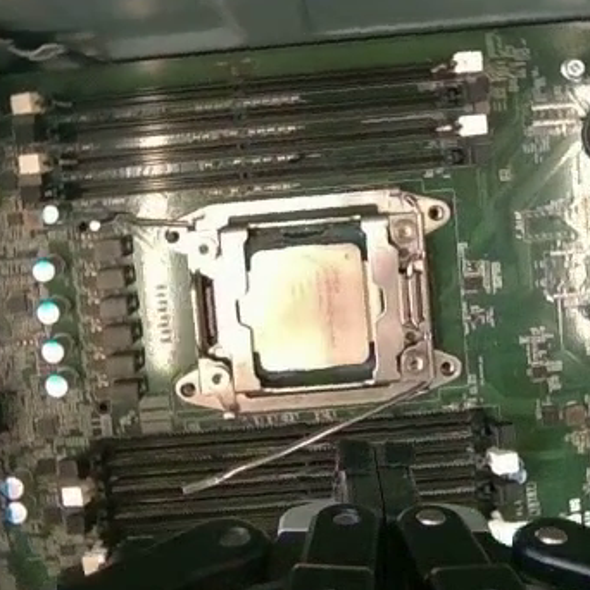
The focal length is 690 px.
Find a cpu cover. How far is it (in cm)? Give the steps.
Location: (228, 301)
Endpoints: (195, 310), (429, 293)
Apparent size = √((429 - 195)² + (310 - 293)²) = 235 px
Physical size ≈ 8.2 cm
Depth = focal length · physical size / apparent size = 690 · 8.2 / 235 = 24.1 cm
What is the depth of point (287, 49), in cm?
24.1
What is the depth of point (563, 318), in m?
0.245
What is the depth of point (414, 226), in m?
0.238
